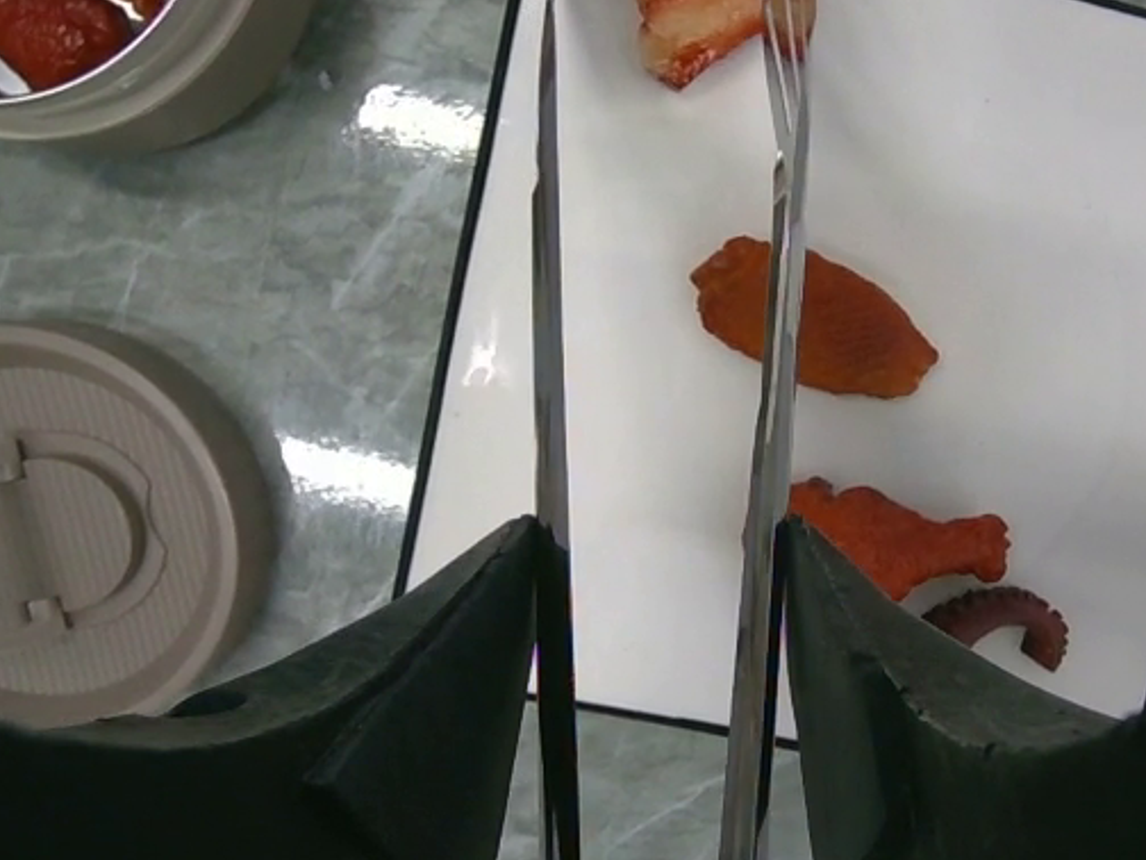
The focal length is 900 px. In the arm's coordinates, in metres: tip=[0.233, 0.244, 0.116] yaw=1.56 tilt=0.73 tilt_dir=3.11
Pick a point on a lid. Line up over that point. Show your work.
Lid: at (110, 522)
Spot straight below the gripper: (666, 451)
Error right in the image ~ -0.147 m
Error up in the image ~ -0.018 m
Image right, in the arm's axes = (cos(yaw), sin(yaw)) = (cos(1.56), sin(1.56)) = (0.011, 1.000)
Image up, in the arm's axes = (-sin(yaw), cos(yaw)) = (-1.000, 0.011)
Move = error right * image right + error up * image up = -0.147 * (0.011, 1.000) + (-0.018) * (-1.000, 0.011) = (0.016, -0.147) m
Goal = tip + move = (0.233, 0.244) + (0.016, -0.147) = (0.249, 0.097) m
Length of the move = sqrt(0.016**2 + (-0.147)**2) = 0.148 m
Already lined up (within 0.02 m)? 0.148 >= 0.02, so no
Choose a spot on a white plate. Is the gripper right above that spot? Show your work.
White plate: at (1074, 176)
Spot straight below the gripper: (666, 451)
Error right in the image ~ 0.108 m
Error up in the image ~ 0.073 m
Image right, in the arm's axes = (cos(yaw), sin(yaw)) = (cos(1.56), sin(1.56)) = (0.011, 1.000)
Image up, in the arm's axes = (-sin(yaw), cos(yaw)) = (-1.000, 0.011)
Move = error right * image right + error up * image up = 0.108 * (0.011, 1.000) + 0.073 * (-1.000, 0.011) = (-0.072, 0.109) m
Goal = tip + move = (0.233, 0.244) + (-0.072, 0.109) = (0.161, 0.353) m
Length of the move = sqrt((-0.072)**2 + 0.109**2) = 0.131 m
Lined up (within 0.02 m)? 0.131 >= 0.02, so no
